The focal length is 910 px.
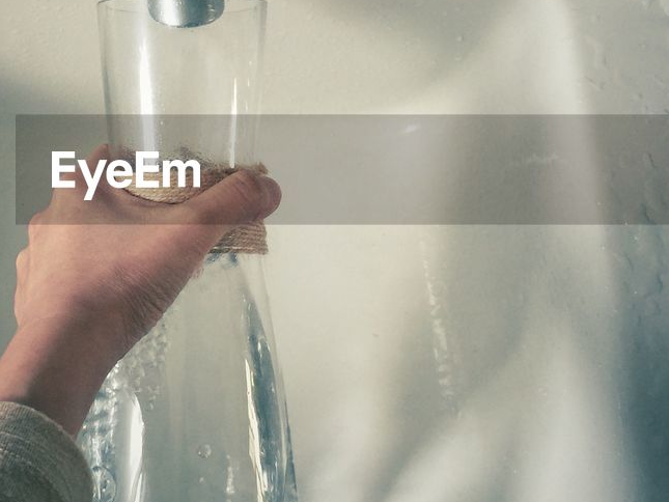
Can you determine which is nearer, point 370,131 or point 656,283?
point 656,283

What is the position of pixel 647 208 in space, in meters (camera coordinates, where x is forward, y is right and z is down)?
(0.52, 0.17, -0.02)

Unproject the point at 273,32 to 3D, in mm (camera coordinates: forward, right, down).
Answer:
(561, -38, -136)

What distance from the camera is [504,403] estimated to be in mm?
530

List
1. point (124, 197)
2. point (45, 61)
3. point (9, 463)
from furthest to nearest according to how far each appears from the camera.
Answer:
point (45, 61) > point (124, 197) > point (9, 463)

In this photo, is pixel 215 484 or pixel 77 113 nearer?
pixel 215 484

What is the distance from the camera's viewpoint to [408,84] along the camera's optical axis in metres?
0.60

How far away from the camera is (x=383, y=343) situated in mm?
566

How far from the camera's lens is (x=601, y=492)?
0.48 meters

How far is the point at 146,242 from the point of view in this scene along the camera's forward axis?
0.43m

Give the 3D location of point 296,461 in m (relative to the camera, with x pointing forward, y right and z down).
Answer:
(0.53, -0.02, 0.12)

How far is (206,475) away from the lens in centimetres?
46

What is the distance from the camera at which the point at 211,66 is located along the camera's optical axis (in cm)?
45

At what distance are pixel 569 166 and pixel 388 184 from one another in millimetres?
115

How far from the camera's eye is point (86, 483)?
14.6 inches

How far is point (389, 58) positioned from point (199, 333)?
0.23 m

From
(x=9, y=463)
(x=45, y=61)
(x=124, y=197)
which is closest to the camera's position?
(x=9, y=463)

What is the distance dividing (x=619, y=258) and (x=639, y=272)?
0.01 metres

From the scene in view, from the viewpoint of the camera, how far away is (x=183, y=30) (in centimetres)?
44

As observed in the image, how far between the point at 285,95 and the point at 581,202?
0.63 ft

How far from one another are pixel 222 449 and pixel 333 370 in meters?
0.11

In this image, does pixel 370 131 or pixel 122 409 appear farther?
pixel 370 131

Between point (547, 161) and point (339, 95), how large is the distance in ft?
0.44
